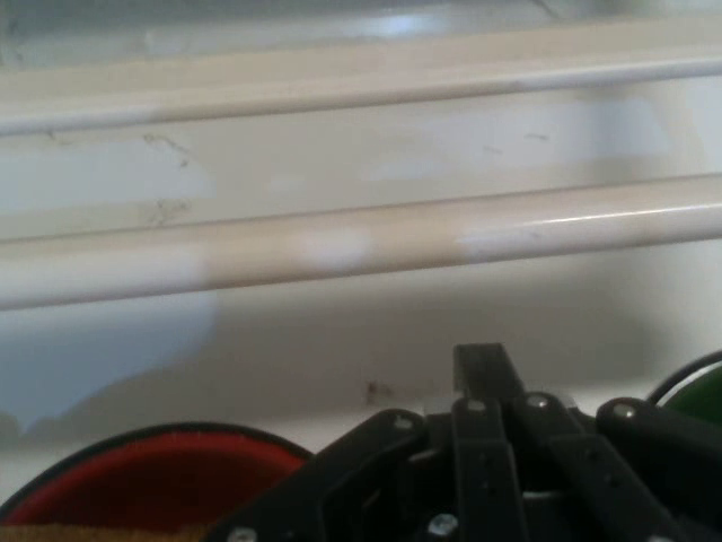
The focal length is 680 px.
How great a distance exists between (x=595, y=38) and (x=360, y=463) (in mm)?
121

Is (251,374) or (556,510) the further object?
(251,374)

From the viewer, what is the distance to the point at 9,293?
0.183 meters

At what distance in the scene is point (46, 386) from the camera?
0.968ft

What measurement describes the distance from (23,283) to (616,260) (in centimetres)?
24.8

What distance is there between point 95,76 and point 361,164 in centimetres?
18.4

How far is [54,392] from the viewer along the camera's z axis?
11.58 inches

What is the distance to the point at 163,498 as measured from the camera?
0.765 feet

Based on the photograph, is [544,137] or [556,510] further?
[544,137]

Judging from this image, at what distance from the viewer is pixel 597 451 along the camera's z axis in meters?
0.114

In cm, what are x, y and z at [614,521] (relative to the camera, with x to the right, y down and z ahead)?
(3.5, 3.5, 9.5)

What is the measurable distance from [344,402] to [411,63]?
164 mm

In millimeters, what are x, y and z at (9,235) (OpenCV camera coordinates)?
(-167, -16, 326)

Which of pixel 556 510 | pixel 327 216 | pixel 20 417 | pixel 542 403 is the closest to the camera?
pixel 556 510

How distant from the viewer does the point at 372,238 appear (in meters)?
0.188

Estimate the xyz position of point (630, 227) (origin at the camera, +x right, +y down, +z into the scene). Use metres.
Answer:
(0.074, -0.012, 0.190)

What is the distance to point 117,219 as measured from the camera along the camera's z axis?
0.330m

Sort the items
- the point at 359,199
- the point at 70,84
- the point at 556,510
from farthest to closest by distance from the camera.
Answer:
the point at 359,199, the point at 70,84, the point at 556,510

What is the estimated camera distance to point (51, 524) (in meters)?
0.213

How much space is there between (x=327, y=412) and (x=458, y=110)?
17.0 cm

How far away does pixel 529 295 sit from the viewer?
31.1cm

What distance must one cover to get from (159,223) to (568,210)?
0.207 m
